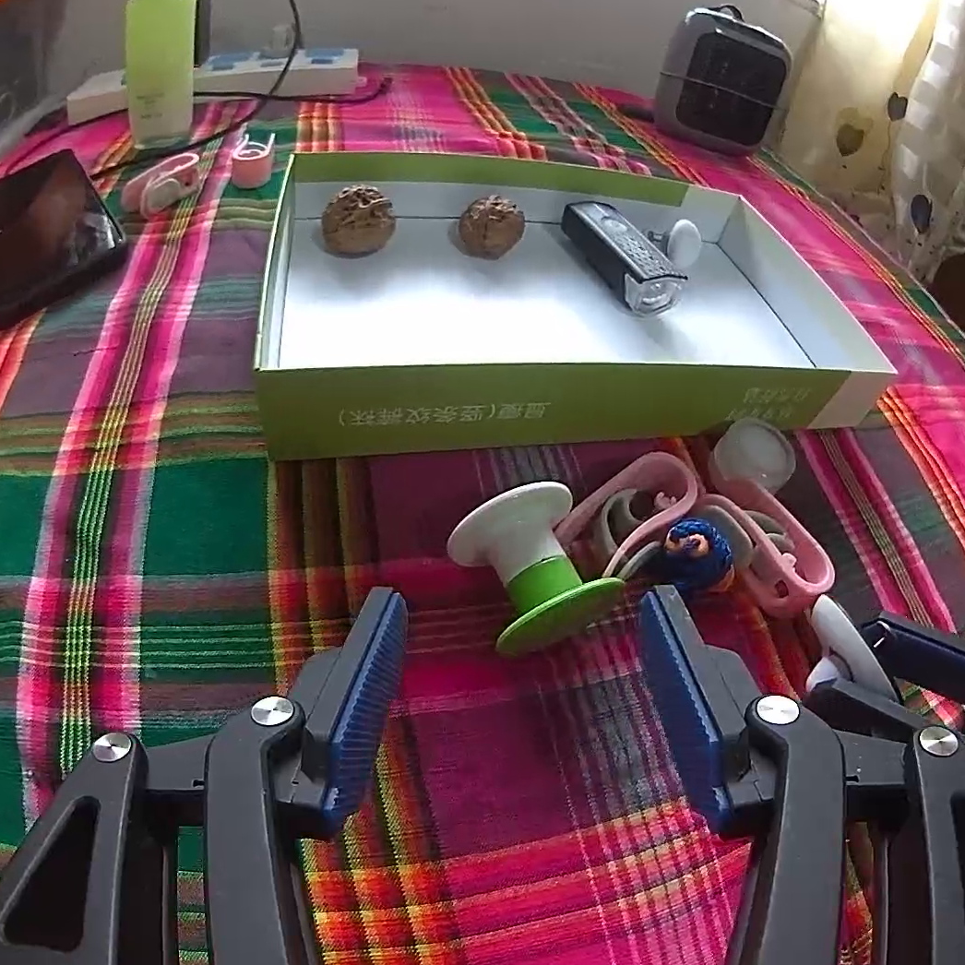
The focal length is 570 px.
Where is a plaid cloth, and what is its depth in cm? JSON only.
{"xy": [48, 538], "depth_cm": 12.1}
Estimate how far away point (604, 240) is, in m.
0.23
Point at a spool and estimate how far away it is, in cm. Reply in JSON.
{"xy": [509, 534], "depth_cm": 12.9}
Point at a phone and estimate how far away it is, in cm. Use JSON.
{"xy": [73, 246], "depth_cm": 18.5}
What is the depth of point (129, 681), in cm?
10.7
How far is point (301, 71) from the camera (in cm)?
34.1
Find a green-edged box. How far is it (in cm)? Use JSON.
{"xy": [411, 346], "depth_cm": 19.6}
